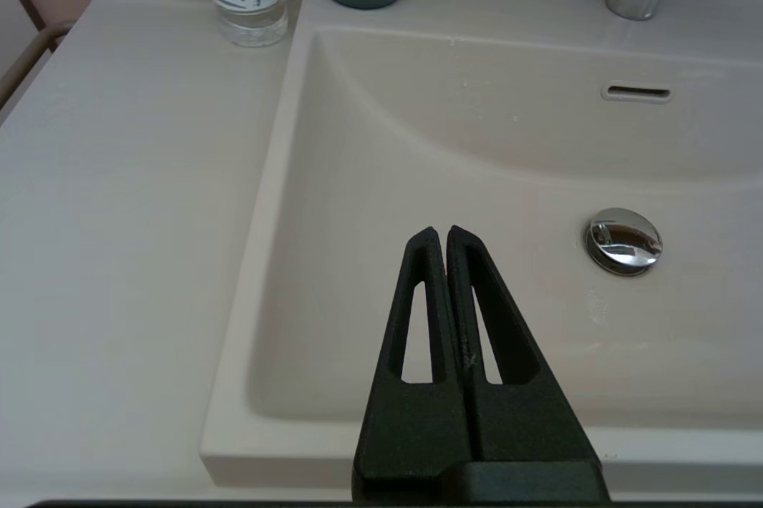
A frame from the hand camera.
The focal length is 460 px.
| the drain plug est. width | 0.069m |
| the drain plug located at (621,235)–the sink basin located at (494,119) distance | 0.163m |
